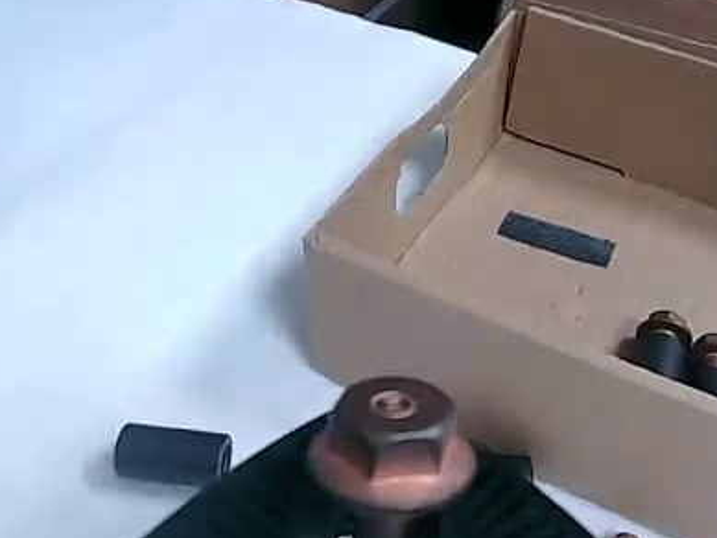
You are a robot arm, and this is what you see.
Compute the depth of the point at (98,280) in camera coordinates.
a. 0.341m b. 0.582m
a
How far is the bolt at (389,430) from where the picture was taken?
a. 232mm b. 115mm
b
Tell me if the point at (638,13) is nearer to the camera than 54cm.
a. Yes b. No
b
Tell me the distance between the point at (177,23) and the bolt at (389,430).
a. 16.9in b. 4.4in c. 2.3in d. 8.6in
a
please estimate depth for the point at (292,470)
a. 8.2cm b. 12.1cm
b
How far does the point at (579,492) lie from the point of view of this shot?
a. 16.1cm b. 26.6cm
b
